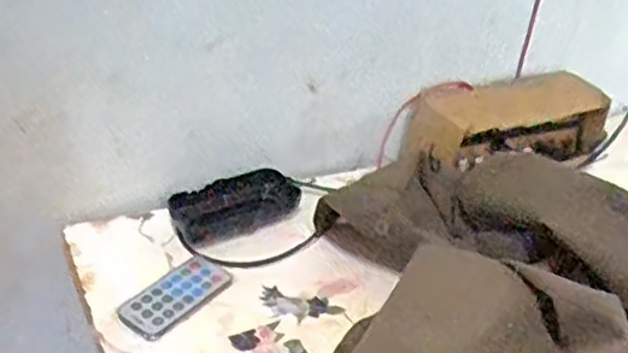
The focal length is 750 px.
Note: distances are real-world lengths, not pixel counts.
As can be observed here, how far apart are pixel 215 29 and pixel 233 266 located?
0.580ft

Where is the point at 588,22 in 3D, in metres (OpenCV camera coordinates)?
(0.262, -0.147, 0.724)

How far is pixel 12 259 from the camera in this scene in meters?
0.596

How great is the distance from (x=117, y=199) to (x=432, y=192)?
0.844ft

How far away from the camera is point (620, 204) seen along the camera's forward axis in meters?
0.504

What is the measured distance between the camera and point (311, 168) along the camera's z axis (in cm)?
67.9

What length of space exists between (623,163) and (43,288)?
554 millimetres

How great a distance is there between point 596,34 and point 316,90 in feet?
0.960

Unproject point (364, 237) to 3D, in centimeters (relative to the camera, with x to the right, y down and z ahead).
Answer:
(3.8, 4.6, 56.1)

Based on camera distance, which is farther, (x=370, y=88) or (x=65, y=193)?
(x=370, y=88)

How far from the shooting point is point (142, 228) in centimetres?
58.9

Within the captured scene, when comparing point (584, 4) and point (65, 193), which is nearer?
point (65, 193)

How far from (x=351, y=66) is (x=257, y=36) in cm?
10.0

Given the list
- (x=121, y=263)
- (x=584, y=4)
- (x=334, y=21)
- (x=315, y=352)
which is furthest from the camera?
(x=584, y=4)

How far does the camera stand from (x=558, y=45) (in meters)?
0.727

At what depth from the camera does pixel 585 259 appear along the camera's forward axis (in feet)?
1.675

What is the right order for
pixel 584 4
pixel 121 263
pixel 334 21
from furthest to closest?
1. pixel 584 4
2. pixel 334 21
3. pixel 121 263

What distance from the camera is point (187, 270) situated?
0.540 meters

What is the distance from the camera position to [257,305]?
0.532 metres

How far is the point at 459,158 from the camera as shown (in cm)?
65.6

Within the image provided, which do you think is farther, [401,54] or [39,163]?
[401,54]

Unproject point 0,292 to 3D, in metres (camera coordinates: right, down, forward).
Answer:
(-0.259, 0.096, 0.608)

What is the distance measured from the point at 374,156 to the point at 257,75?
0.153 m
